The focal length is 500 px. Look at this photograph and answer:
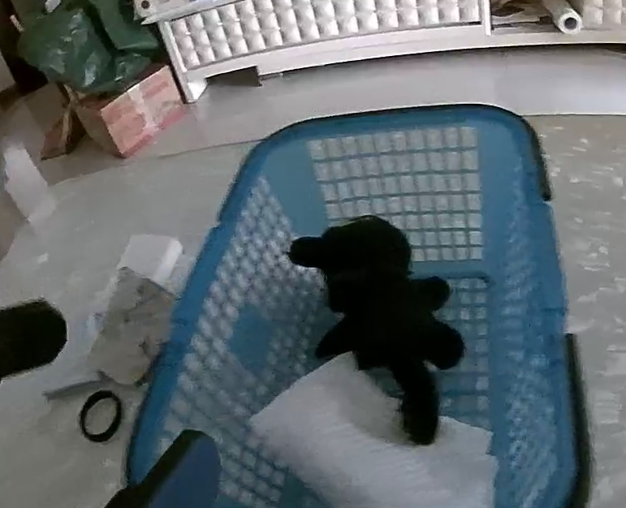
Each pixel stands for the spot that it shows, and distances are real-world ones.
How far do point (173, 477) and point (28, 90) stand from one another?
376.7 centimetres

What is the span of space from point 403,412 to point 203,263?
13.4 centimetres

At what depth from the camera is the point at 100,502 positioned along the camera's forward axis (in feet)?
1.047

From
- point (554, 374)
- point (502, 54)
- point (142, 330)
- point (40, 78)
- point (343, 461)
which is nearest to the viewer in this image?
point (554, 374)

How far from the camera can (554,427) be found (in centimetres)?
14.3

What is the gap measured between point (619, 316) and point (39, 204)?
0.755 metres

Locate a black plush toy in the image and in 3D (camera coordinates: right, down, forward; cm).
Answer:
(386, 305), at (4.3, 3.0, 28.9)

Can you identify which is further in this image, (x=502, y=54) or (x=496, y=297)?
(x=502, y=54)

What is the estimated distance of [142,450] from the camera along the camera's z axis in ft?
0.613

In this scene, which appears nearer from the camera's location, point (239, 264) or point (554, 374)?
point (554, 374)

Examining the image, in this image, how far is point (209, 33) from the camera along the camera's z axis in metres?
1.602

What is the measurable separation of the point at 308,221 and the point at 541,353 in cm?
20.9

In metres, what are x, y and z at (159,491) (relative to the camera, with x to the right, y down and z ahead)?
(-0.031, 0.043, 0.083)

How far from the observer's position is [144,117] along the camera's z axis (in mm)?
1648

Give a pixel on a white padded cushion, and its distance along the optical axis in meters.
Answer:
(378,459), 0.228 meters

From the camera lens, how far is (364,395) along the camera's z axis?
272mm

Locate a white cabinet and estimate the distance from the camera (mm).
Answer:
[403, 5], 1421 mm

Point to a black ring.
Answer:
(102, 415)

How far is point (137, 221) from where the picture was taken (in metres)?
0.550

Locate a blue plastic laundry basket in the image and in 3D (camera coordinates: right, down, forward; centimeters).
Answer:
(557,305), at (9.3, 1.9, 17.4)

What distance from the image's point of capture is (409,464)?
0.227m

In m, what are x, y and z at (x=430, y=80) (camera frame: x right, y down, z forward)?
(0.341, -0.538, 1.440)
